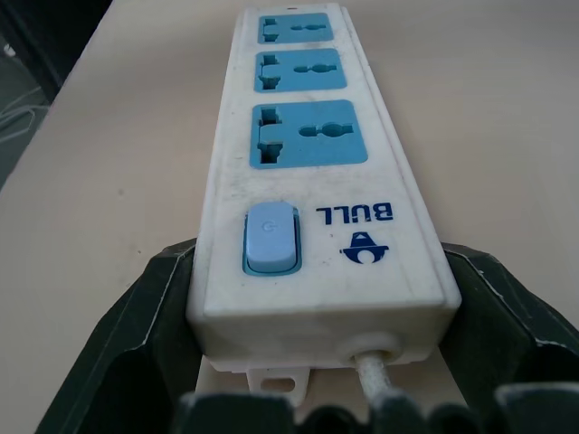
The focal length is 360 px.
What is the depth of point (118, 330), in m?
0.060
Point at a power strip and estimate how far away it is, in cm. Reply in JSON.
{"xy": [320, 268], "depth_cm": 7.3}
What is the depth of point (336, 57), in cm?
13.7
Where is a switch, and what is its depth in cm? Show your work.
Position in the image: (270, 231)
Opposite edges: (246, 239), (295, 236)
Size in the image = √((295 - 246)² + (239 - 236)²) = 49 px
Actual size ≈ 1.0 cm
Distance = focal length × actual size / size in the image = 360 × 1.0 / 49 = 7.3 cm
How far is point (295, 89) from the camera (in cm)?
12.3
